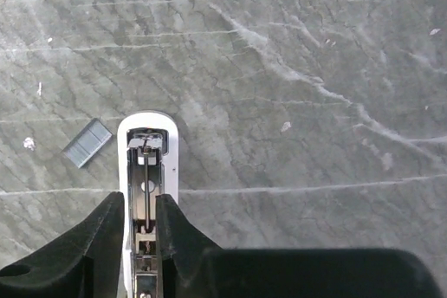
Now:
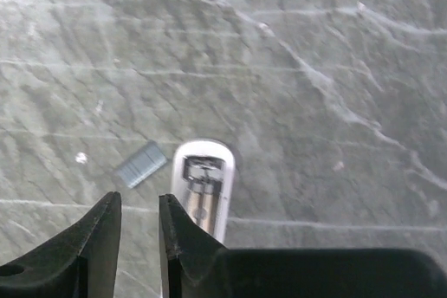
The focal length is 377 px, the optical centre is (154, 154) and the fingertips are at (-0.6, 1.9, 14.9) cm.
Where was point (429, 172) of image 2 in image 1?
[378, 125]
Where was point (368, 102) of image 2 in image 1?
[307, 58]
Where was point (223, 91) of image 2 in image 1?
[160, 60]
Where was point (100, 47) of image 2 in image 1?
[32, 28]
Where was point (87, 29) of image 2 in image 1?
[17, 11]
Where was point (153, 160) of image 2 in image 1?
[99, 138]
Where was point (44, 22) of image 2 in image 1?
out of view
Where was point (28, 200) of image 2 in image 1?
out of view
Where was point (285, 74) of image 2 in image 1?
[219, 37]
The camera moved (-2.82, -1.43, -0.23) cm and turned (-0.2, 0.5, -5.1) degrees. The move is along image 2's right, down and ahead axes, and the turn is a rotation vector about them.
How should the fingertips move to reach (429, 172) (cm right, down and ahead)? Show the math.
In image 1: (378, 125)
Lens distortion: small
With the camera's turn undone = (378, 125) rotated by (0.2, -0.5, 5.1) degrees = (375, 144)
Parallax in x = 375 - 429 = -54 px
Pixels from centre = 375 - 154 = 221 px
Depth = (focal length * move right - pixels from centre * move ahead) / parallax = (377 * (-2.82) - 221 * (-0.23)) / (-54) = (-1063.14 - (-50.83)) / (-54) = -1012.31 / (-54) = 18.7 cm
Right of the camera ≈ 13.8 cm
Down from the camera ≈ 0.9 cm
Offset = (right, down, depth) - fingertips = (13.8, 0.9, 18.7) - (-0.6, 1.9, 14.9) = (14.4, -1.0, 3.8) cm
Between the fingers? no
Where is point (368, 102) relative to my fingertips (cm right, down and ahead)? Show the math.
In image 1: (307, 58)
Lens distortion: small
With the camera's turn undone = (307, 58) rotated by (0.2, -0.5, 5.1) degrees = (311, 71)
Parallax in x = 311 - 368 = -57 px
Pixels from centre = 311 - 154 = 157 px
Depth = (focal length * move right - pixels from centre * move ahead) / parallax = (377 * (-2.82) - 157 * (-0.23)) / (-57) = (-1063.14 - (-36.11)) / (-57) = -1027.03 / (-57) = 18.0 cm
Right of the camera = (x - centre x) * depth / focal length = (368 - 154) * 18.0 / 377 = 10.2 cm
Down from the camera = (y - centre y) * depth / focal length = (102 - 154) * 18.0 / 377 = -2.5 cm
Offset = (right, down, depth) - fingertips = (10.2, -2.5, 18.0) - (-0.6, 1.9, 14.9) = (10.8, -4.4, 3.1) cm
Between the fingers? no
